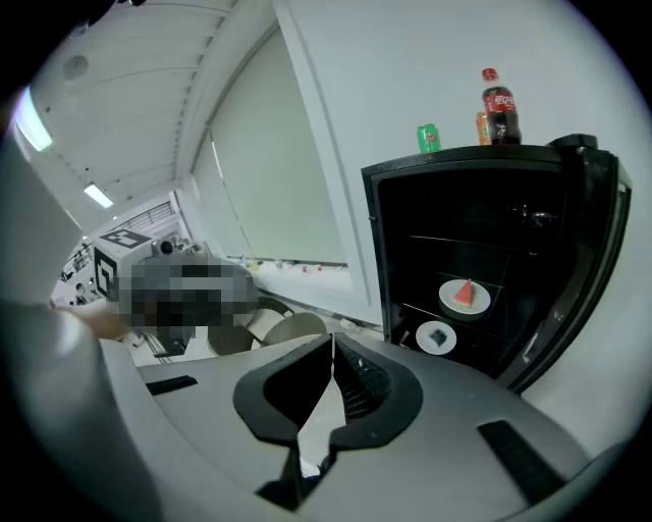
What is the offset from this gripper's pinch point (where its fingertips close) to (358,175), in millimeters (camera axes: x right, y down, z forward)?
(116, -430, 522)

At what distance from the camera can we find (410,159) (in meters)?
0.200

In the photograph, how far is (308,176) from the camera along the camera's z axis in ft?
3.148

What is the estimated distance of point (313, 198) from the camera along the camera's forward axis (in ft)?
3.382

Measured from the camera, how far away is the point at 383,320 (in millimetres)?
436

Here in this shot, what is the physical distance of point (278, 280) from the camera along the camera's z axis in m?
1.545

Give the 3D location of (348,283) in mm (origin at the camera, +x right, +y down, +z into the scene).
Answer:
(110, 165, 1085)

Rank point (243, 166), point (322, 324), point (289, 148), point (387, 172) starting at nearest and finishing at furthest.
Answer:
point (387, 172) < point (322, 324) < point (289, 148) < point (243, 166)

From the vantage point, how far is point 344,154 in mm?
607

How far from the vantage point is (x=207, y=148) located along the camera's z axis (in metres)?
1.492

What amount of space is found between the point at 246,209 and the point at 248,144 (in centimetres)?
71.8

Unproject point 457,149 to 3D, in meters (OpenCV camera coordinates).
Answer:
(0.164, -0.147, 0.142)

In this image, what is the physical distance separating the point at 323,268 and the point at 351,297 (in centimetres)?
40.5

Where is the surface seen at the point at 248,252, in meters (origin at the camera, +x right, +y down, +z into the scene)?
(-1.245, -0.124, 2.074)

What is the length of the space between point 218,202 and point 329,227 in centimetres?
200.6

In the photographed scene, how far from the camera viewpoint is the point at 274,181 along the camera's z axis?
1.149 metres

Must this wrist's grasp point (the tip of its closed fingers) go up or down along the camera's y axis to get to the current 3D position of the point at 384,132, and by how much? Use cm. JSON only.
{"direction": "up", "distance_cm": 54.8}

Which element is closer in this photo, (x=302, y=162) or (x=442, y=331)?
(x=442, y=331)

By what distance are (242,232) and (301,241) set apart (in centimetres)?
111.4

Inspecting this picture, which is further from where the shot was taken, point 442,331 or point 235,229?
point 235,229

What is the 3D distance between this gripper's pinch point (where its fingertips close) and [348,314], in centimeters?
114.2

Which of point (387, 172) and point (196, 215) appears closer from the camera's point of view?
point (387, 172)

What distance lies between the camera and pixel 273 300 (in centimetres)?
84.0

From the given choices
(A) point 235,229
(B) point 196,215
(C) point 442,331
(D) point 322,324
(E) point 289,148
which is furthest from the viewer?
(B) point 196,215

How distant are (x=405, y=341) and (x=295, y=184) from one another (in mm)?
1154

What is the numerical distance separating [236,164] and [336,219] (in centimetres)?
140.8

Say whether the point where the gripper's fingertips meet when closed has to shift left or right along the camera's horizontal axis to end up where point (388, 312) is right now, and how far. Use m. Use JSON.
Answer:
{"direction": "right", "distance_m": 0.163}
